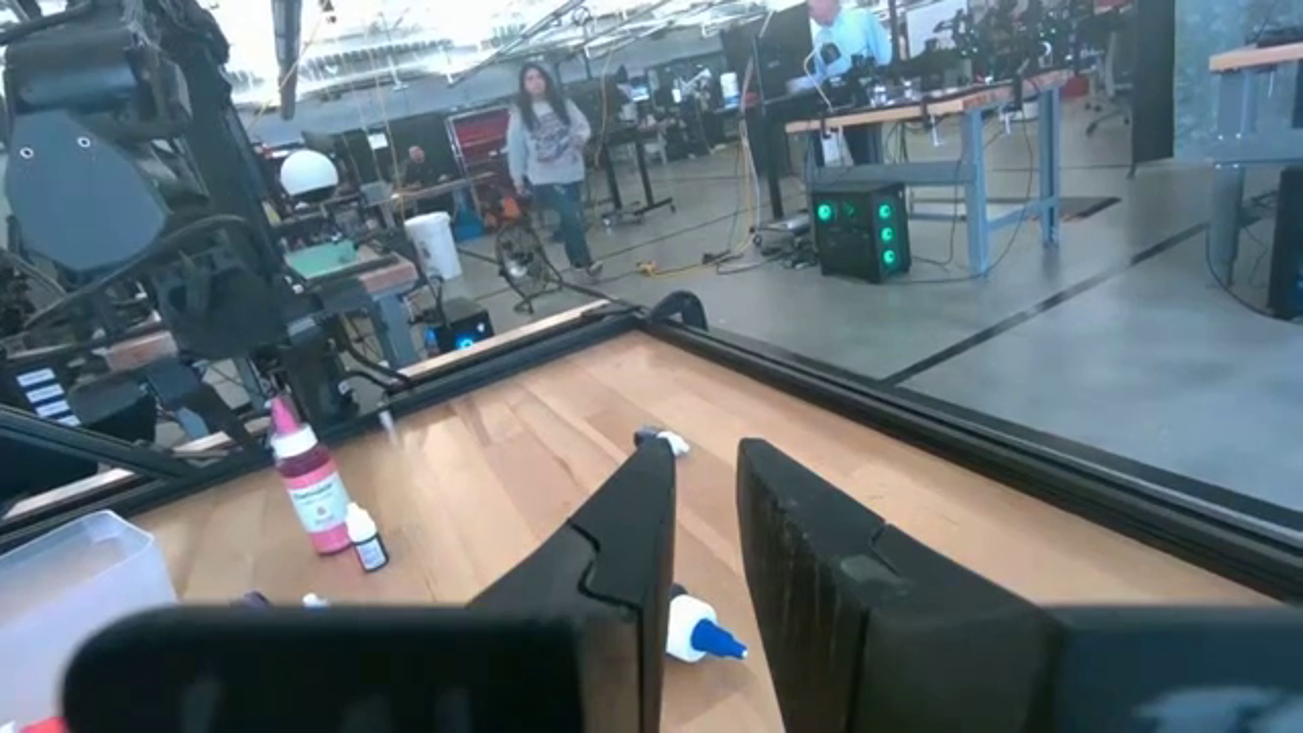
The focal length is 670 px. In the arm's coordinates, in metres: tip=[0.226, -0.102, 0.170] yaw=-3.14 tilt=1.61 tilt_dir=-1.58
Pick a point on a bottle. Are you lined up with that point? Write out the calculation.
Bottle: at (318, 495)
Spot straight below the gripper: below the picture
Offset right in the picture ~ -0.280 m
Offset up in the picture ~ 0.320 m
Picture right, in the arm's axes = (cos(yaw), sin(yaw)) = (cos(-3.14), sin(-3.14)) = (-1.000, -0.002)
Picture up, in the arm's axes = (-sin(yaw), cos(yaw)) = (0.002, -1.000)
Move = offset right * picture right + offset up * picture up = -0.280 * (-1.000, -0.002) + 0.320 * (0.002, -1.000) = (0.281, -0.319) m
Goal = tip + move = (0.226, -0.102) + (0.281, -0.319) = (0.507, -0.421) m
Distance to move = sqrt(0.281**2 + (-0.319)**2) = 0.425 m
Lined up (within 0.02 m)? 0.425 >= 0.02, so no
